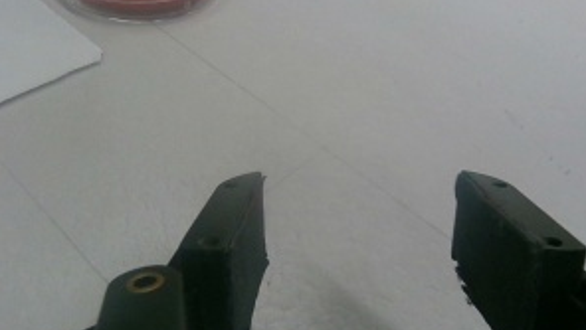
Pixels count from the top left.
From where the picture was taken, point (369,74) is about 0.212 m away.
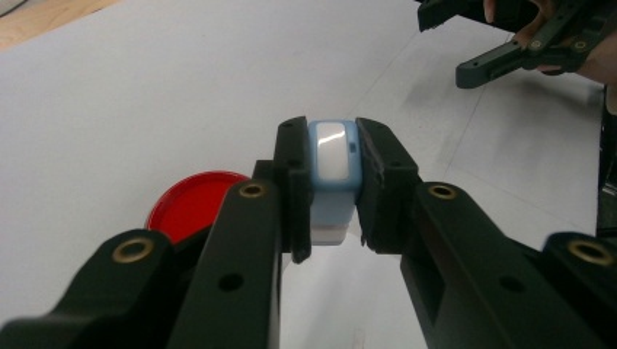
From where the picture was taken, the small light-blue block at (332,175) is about 0.099 m away.
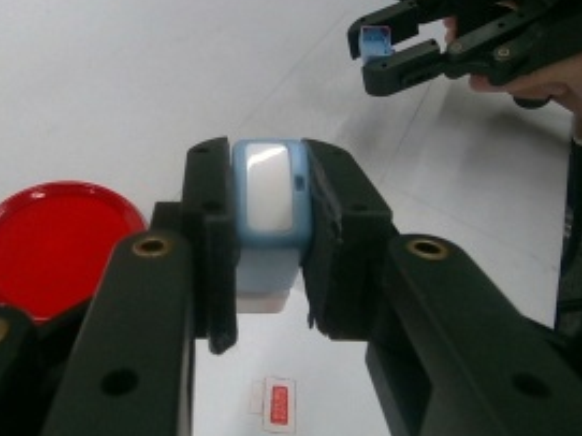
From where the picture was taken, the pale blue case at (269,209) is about 0.100 m away.
